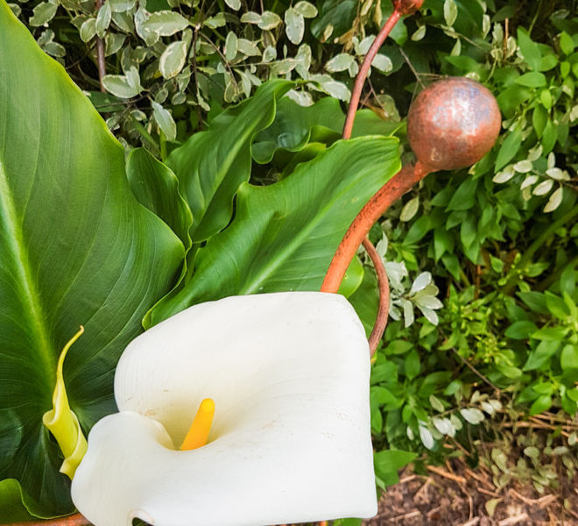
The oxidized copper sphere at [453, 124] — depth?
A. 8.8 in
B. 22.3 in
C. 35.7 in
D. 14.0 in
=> D
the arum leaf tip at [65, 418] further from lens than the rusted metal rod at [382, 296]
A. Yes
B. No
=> B
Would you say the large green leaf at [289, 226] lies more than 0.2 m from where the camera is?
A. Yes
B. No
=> A
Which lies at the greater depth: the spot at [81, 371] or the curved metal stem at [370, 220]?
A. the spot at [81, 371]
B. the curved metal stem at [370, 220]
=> A
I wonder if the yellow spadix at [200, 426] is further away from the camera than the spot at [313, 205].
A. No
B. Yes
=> A
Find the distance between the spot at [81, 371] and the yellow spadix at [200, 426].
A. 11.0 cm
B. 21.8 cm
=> A
